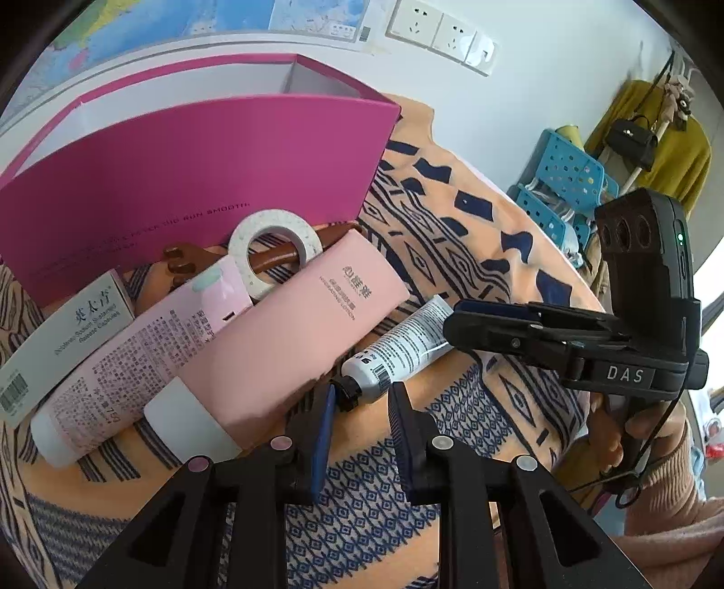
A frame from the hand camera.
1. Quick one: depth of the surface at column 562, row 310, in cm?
15.6 centimetres
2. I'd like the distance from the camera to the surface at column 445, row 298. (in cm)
20.0 centimetres
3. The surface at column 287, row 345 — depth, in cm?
12.1 centimetres
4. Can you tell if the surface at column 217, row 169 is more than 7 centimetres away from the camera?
Yes
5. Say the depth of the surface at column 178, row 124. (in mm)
89 millimetres
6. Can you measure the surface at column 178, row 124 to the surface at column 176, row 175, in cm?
3.1 centimetres
